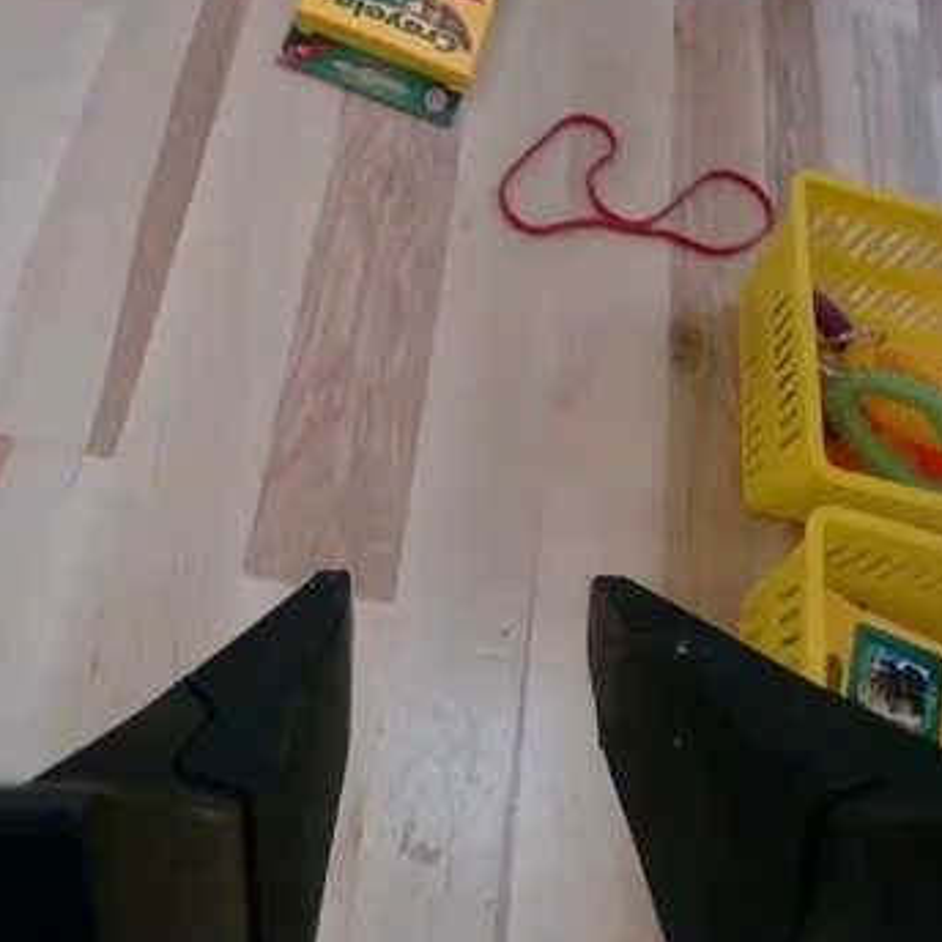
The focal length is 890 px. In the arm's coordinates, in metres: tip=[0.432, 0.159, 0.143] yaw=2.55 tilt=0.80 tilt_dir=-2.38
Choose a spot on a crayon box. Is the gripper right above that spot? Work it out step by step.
Crayon box: at (390, 17)
Going straight down, the gripper lands at: (310, 745)
Offset right in the picture ≈ 0.018 m
Offset up in the picture ≈ 0.265 m
Picture right, in the arm's axes = (cos(yaw), sin(yaw)) = (cos(2.55), sin(2.55)) = (-0.830, 0.558)
Picture up, in the arm's axes = (-sin(yaw), cos(yaw)) = (-0.558, -0.830)
Move = offset right · picture right + offset up · picture up = 0.018 · (-0.830, 0.558) + 0.265 · (-0.558, -0.830) = (-0.163, -0.210) m
New position = tip + move = (0.432, 0.159) + (-0.163, -0.210) = (0.269, -0.051) m
Distance to move = √((-0.163)² + (-0.210)²) = 0.266 m
Lined up (within 0.02 m)? 0.266 ≥ 0.02, so no
